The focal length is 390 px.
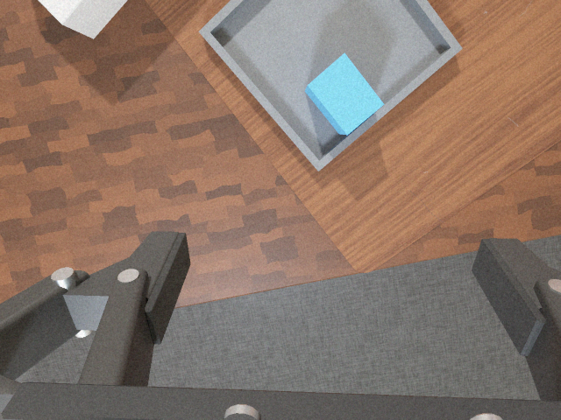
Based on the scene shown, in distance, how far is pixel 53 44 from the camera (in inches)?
13.30

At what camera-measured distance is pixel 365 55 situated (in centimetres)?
33.1

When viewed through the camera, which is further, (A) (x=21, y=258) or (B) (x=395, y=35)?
(A) (x=21, y=258)

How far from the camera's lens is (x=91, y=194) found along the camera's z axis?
0.365 metres

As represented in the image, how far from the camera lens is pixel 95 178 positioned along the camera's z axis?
0.362 metres

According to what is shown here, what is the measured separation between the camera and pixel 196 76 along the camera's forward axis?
1.120 feet

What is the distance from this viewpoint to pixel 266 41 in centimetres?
33.0

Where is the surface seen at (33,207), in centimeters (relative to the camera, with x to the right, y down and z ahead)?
(-23.4, -0.2, 36.9)

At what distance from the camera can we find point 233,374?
127.4 cm

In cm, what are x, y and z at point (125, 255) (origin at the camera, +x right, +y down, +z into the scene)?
(-15.0, 4.4, 37.7)

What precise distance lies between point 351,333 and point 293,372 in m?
0.230

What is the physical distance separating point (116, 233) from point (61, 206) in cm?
5.6

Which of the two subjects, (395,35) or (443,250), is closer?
(395,35)

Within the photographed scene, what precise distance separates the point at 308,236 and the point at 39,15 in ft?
1.000

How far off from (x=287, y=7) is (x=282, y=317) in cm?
103.7

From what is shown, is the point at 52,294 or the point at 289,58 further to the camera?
the point at 289,58

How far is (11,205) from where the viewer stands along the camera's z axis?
36.9cm

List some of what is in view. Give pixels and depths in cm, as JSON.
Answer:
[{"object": "block", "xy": [344, 95], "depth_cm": 29.2}, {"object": "tray", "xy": [312, 41], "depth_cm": 33.0}]
